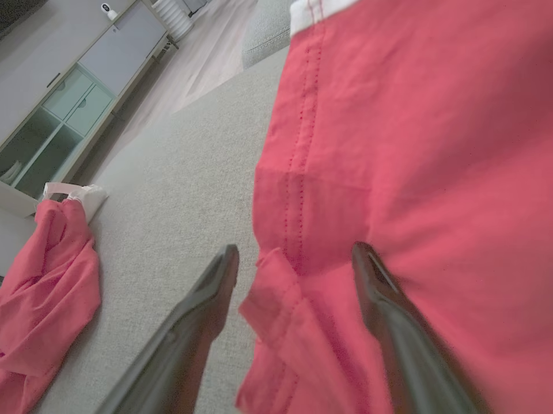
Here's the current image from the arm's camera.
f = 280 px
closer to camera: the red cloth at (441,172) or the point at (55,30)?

The red cloth at (441,172)

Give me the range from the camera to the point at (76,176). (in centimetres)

About 223.2cm

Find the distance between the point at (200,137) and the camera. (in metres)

About 0.280m

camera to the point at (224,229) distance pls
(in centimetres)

About 17.2cm

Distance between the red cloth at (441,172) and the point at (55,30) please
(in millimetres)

About 3162mm

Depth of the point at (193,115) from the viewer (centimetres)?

About 34.3cm

